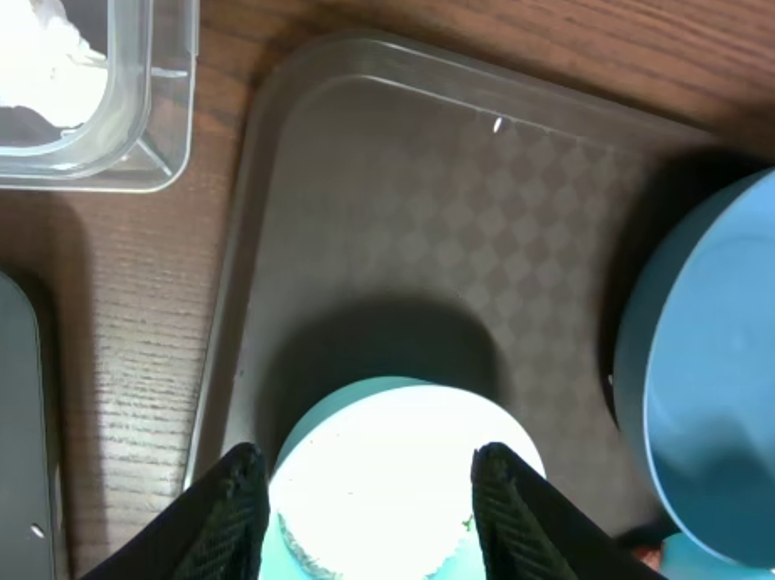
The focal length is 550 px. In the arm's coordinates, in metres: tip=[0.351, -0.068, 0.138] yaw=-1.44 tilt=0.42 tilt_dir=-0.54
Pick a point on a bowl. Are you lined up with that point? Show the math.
Bowl: at (759, 352)
Going straight down, the gripper lands at: (273, 314)
Error right in the picture ≈ 0.264 m
Error up in the picture ≈ -0.032 m
Picture right, in the arm's axes = (cos(yaw), sin(yaw)) = (cos(-1.44), sin(-1.44)) = (0.130, -0.991)
Picture up, in the arm's axes = (-sin(yaw), cos(yaw)) = (0.991, 0.130)
Move = error right · picture right + error up · picture up = 0.264 · (0.130, -0.991) + (-0.032) · (0.991, 0.130) = (0.003, -0.266) m
Target = tip + move = (0.351, -0.068) + (0.003, -0.266) = (0.354, -0.334) m
Length of the move = √(0.003² + (-0.266)²) = 0.266 m
Lined up (within 0.02 m)? 0.266 ≥ 0.02, so no
